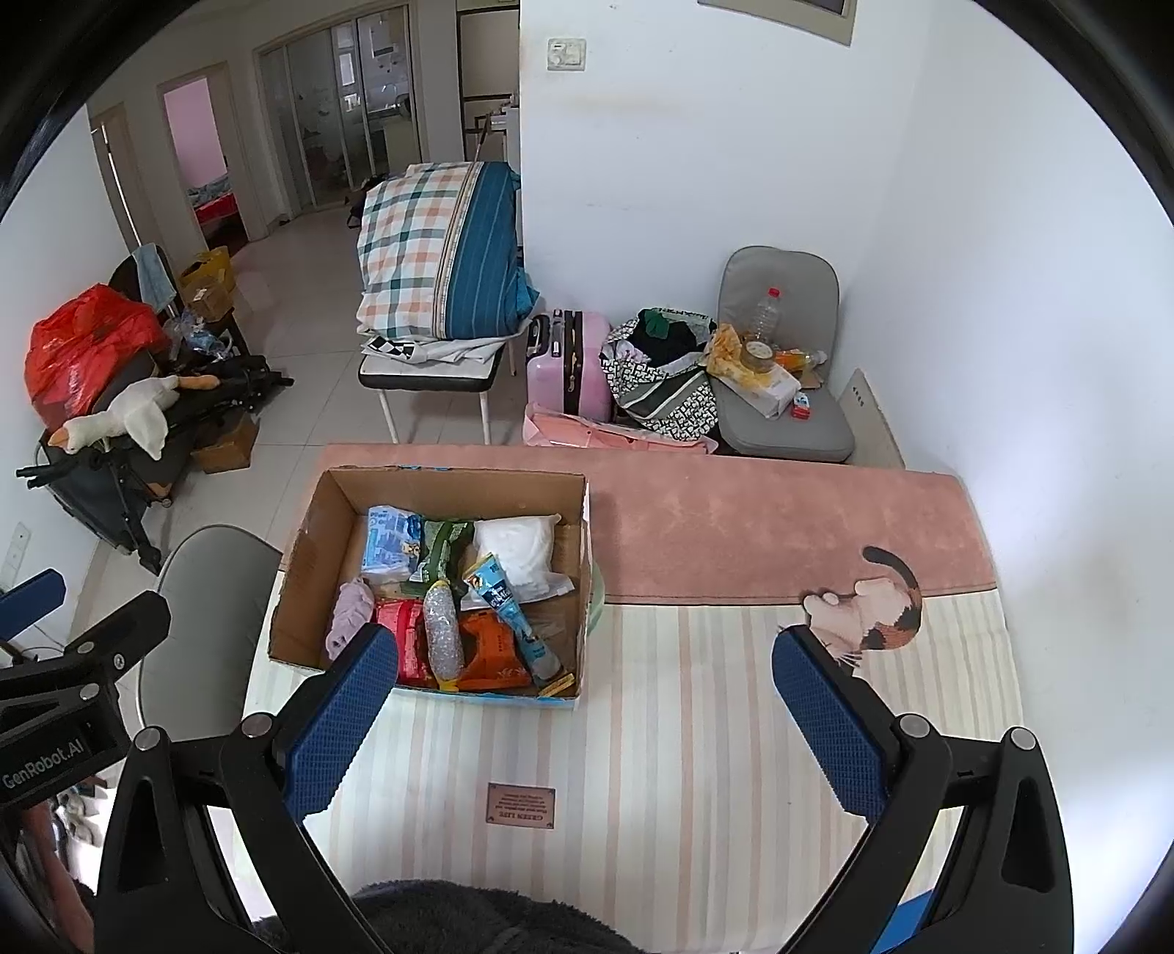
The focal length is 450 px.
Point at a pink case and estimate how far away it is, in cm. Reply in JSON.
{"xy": [564, 376], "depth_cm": 117.5}
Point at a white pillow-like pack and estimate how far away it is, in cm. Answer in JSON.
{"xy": [519, 541], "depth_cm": 52.7}
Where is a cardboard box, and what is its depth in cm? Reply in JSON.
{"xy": [230, 452], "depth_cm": 148.1}
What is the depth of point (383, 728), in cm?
45.4
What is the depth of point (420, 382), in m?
1.231
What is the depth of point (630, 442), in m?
1.217
